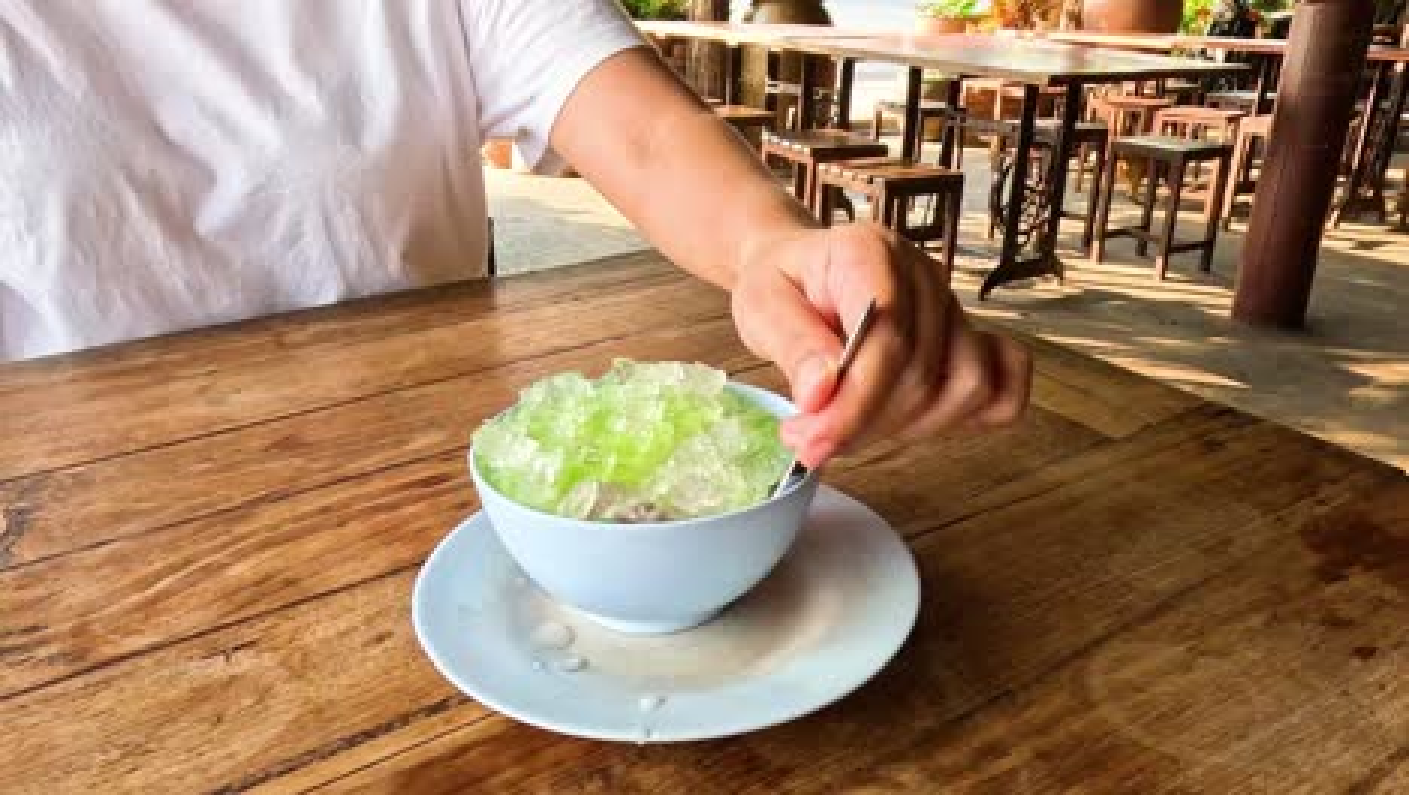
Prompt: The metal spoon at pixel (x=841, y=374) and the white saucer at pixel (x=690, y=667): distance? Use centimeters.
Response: 11.7 centimeters

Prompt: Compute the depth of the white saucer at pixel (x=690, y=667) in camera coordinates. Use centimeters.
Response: 53.5 centimeters

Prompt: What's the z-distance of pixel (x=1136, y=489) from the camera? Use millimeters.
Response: 685 millimeters

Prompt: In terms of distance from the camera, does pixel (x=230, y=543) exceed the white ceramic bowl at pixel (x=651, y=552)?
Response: yes

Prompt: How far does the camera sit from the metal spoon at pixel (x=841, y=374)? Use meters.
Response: 0.557 meters

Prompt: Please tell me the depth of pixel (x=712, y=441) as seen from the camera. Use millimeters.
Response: 551 millimeters

